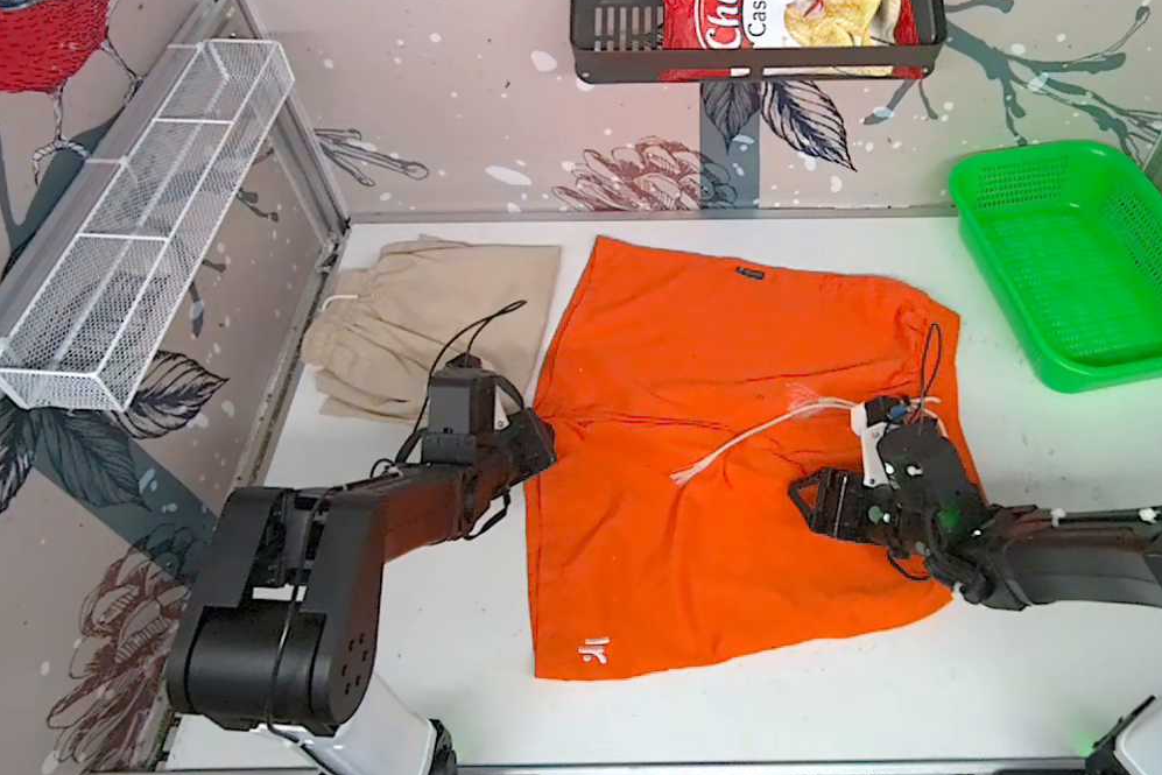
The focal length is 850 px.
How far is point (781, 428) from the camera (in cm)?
98.7
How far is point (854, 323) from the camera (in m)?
1.110
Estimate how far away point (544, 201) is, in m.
1.263
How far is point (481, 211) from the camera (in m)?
1.277
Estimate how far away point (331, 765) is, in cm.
54.9
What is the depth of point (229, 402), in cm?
101.8
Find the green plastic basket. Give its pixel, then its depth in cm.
(1063, 240), 120.1 cm
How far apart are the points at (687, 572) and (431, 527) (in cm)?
32.9
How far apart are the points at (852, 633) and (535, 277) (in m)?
0.585
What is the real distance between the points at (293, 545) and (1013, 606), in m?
0.529
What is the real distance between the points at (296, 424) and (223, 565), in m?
0.580
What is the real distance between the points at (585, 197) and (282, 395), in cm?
49.0
